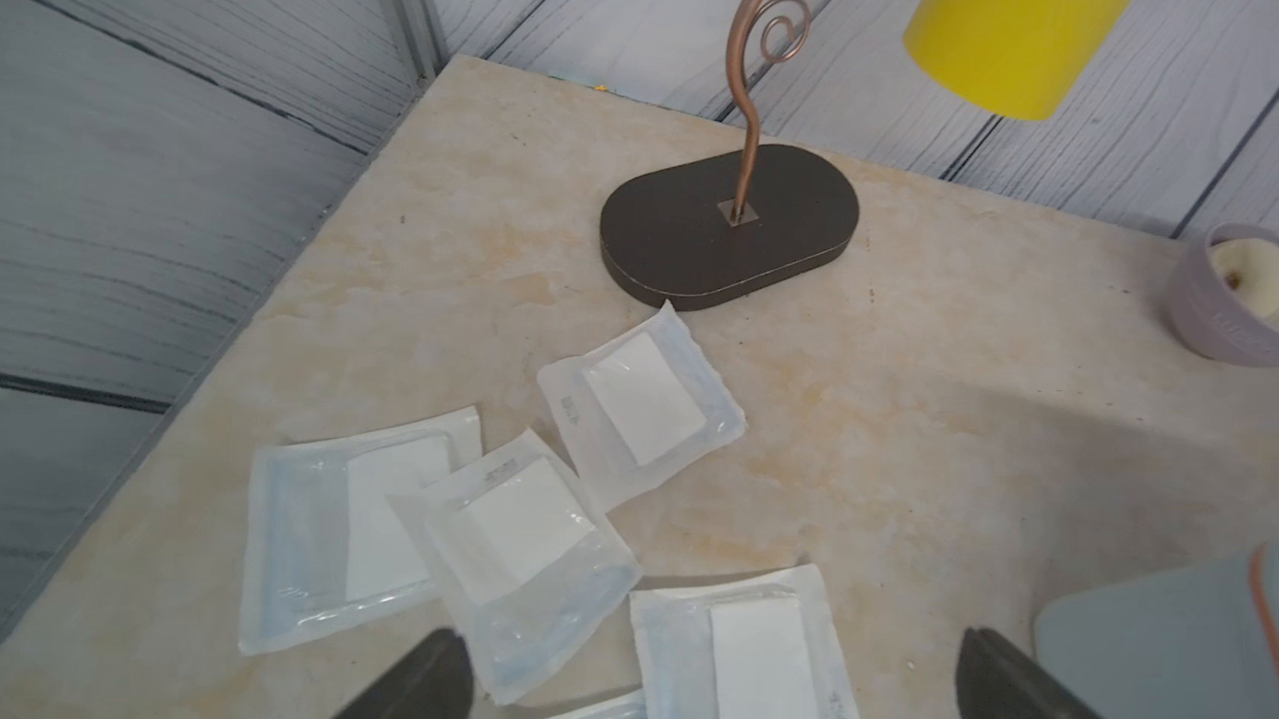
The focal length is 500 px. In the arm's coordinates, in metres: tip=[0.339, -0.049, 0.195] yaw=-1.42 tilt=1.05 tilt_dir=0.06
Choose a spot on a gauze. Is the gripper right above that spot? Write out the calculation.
Gauze: at (518, 533)
Spot straight below the gripper: (640, 684)
Offset right in the picture ≈ -0.068 m
Offset up in the picture ≈ 0.063 m
Picture right, in the arm's axes = (cos(yaw), sin(yaw)) = (cos(-1.42), sin(-1.42)) = (0.150, -0.989)
Picture up, in the arm's axes = (-sin(yaw), cos(yaw)) = (0.989, 0.150)
Move = offset right · picture right + offset up · picture up = -0.068 · (0.150, -0.989) + 0.063 · (0.989, 0.150) = (0.052, 0.077) m
Goal = tip + move = (0.339, -0.049) + (0.052, 0.077) = (0.391, 0.028) m
Length of the move = √(0.052² + 0.077²) = 0.093 m
Lined up (within 0.02 m)? 0.093 ≥ 0.02, so no
